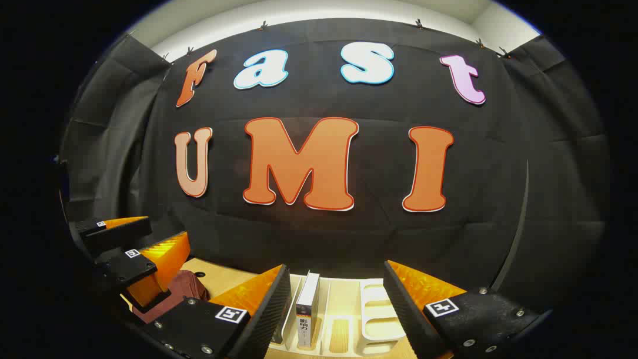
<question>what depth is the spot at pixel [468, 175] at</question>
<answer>approx. 47.9 centimeters</answer>
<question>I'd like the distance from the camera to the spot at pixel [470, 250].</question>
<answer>approx. 53.8 centimeters</answer>
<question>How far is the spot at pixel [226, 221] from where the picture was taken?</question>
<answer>approx. 64.2 centimeters</answer>
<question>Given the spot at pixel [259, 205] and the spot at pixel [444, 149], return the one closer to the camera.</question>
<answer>the spot at pixel [444, 149]</answer>
